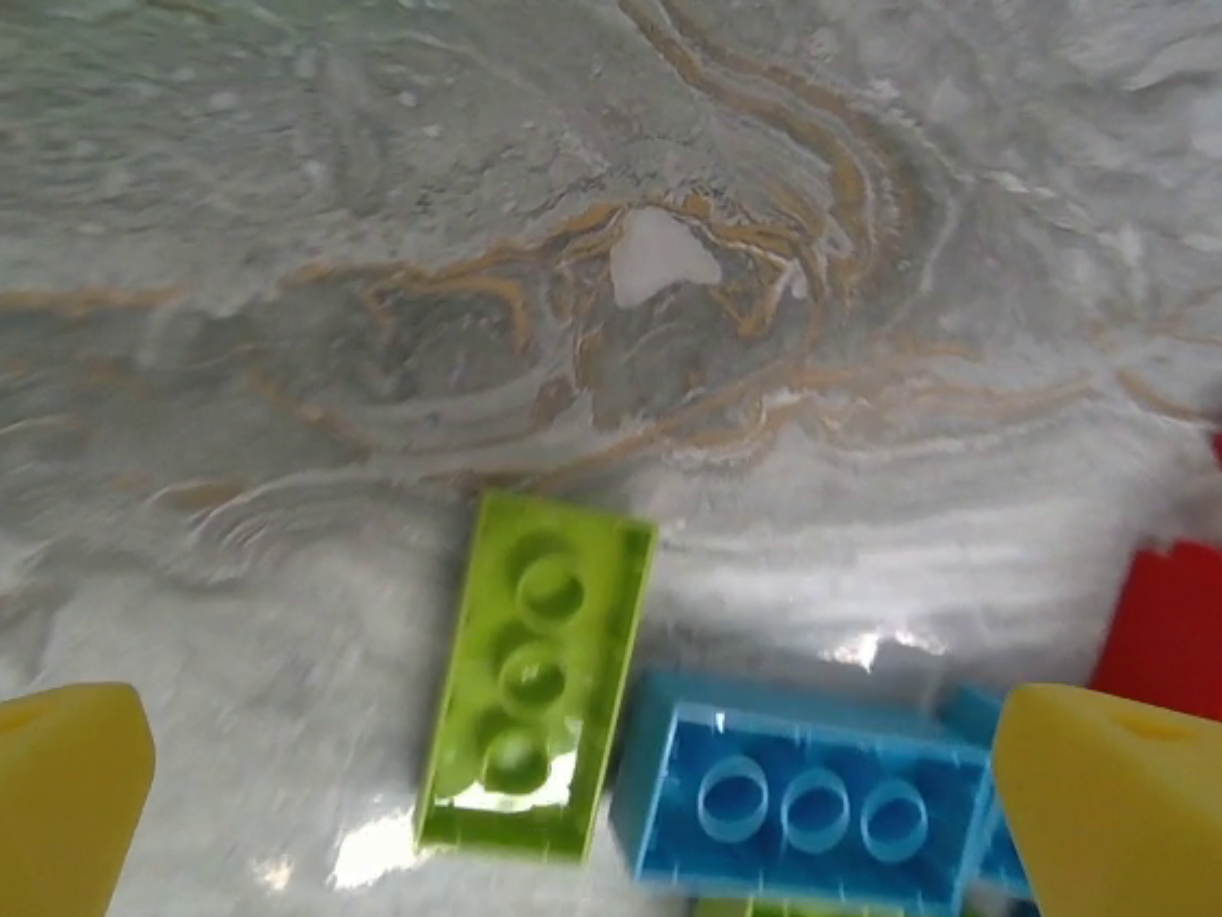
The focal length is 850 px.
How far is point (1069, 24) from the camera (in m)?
0.173
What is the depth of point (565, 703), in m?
0.154
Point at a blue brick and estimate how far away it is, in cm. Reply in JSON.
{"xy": [766, 792], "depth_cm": 14.8}
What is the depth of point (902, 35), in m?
0.167
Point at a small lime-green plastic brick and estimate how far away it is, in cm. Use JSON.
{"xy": [559, 574], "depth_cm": 15.2}
